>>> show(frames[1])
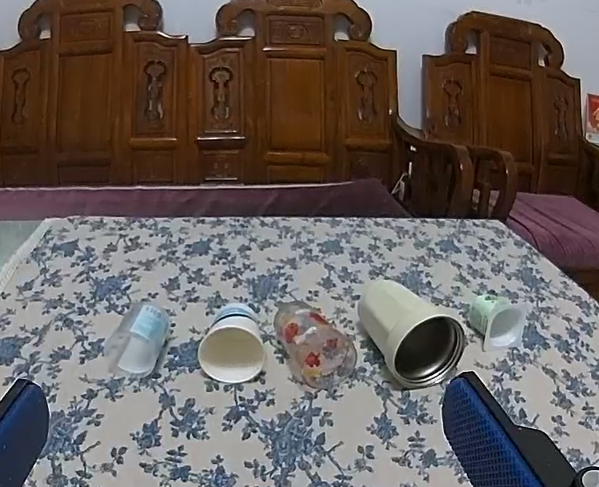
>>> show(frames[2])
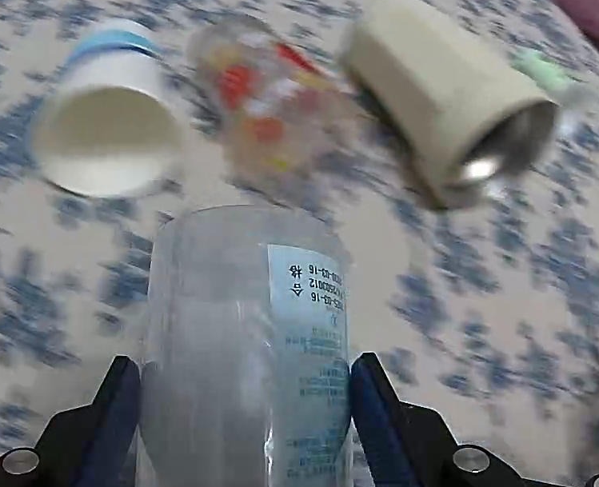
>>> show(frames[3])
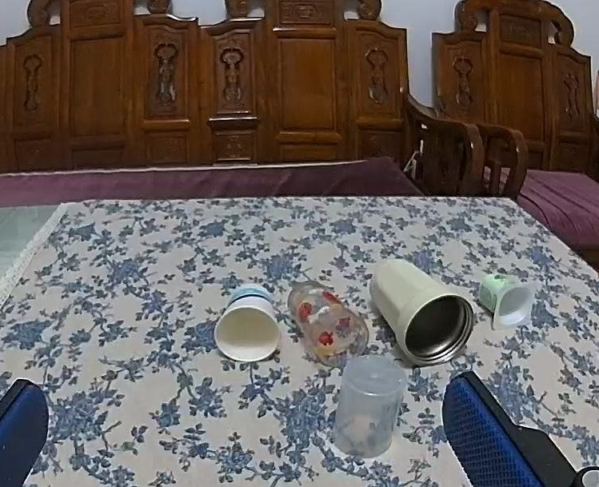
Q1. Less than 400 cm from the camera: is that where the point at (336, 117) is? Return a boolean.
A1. true

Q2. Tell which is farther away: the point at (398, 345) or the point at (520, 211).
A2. point at (520, 211)

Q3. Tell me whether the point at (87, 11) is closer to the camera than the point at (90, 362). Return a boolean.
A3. false

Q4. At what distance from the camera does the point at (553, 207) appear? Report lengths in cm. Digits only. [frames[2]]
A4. 33.3

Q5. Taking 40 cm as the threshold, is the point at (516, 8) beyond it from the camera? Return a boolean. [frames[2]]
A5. true

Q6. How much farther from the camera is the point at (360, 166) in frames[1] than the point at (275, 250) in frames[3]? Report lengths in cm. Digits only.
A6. 86.4

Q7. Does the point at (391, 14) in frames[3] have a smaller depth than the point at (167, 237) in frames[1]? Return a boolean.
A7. false

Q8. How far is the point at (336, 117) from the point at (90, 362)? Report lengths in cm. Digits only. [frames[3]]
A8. 129.1

